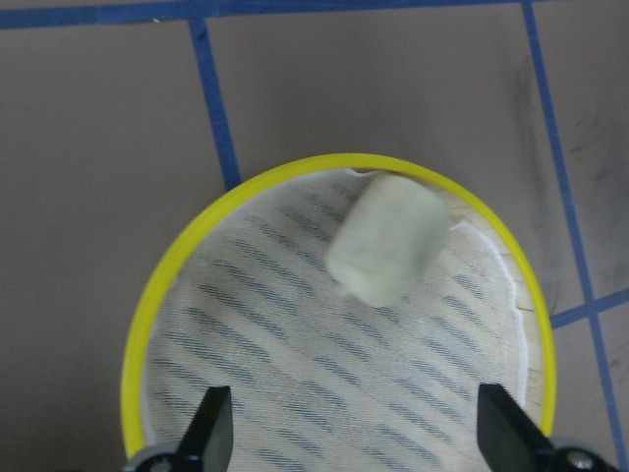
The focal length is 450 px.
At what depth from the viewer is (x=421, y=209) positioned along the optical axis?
242mm

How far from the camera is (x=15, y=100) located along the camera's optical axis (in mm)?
222

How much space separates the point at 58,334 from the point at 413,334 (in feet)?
0.61

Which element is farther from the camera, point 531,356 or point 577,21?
point 577,21

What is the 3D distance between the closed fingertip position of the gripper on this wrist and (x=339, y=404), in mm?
93

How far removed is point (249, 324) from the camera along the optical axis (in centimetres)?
23.7

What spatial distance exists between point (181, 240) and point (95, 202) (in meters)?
0.06

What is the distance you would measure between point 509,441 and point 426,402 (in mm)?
149

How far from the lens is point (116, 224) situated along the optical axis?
0.23m

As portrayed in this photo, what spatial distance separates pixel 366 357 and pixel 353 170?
0.10 metres

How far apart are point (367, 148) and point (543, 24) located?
0.18 metres

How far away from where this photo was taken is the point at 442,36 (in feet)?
1.00

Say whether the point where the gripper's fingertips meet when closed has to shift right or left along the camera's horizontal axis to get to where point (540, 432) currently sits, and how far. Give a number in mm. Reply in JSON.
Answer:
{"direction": "right", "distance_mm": 45}

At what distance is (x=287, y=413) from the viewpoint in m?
0.24

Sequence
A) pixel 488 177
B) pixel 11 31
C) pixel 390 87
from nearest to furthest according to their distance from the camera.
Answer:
pixel 11 31, pixel 390 87, pixel 488 177

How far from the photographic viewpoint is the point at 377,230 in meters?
0.24

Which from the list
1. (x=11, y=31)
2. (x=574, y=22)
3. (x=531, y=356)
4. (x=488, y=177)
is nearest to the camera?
(x=11, y=31)

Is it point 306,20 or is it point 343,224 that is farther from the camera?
point 306,20

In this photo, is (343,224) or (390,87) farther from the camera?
(390,87)

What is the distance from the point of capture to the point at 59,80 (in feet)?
0.75

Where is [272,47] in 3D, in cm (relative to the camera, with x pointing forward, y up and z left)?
(26.6, 11.0, 2.7)

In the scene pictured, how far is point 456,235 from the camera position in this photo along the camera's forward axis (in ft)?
0.87

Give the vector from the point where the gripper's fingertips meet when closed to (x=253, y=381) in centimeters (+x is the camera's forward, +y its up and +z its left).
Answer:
(7.4, -1.7, 4.6)

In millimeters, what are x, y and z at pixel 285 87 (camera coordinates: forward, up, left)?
(268, 87, 20)

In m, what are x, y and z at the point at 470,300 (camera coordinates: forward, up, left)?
(0.269, -0.039, -0.090)

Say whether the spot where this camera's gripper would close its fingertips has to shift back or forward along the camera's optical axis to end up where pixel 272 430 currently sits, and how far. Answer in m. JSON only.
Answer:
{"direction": "forward", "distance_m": 0.074}

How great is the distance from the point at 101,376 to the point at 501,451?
0.19 meters
